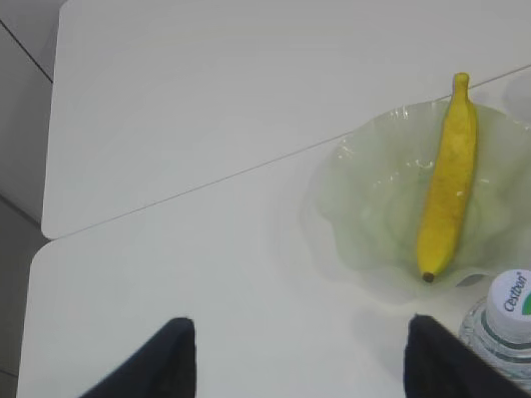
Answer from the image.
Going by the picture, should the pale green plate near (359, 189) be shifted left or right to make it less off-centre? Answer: Left
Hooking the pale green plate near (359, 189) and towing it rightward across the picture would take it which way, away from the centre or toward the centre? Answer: Away from the centre
